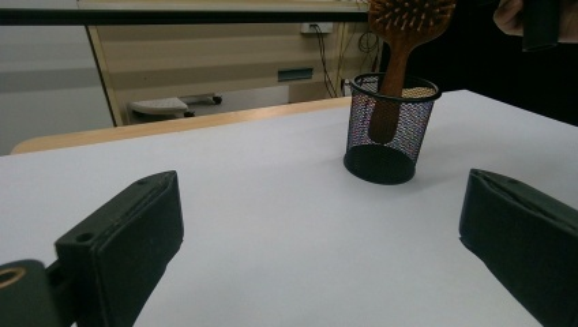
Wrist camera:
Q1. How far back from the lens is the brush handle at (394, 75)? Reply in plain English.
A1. The brush handle at (394, 75) sits about 31.8 centimetres away.

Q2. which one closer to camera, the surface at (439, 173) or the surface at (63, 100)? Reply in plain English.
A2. That's the surface at (439, 173).

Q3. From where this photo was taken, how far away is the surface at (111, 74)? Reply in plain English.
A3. It's about 122.3 centimetres away.

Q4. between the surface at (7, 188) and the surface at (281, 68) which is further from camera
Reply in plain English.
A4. The surface at (281, 68) is farther.

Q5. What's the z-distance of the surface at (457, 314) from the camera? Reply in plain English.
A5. Estimated at 19.3 centimetres.

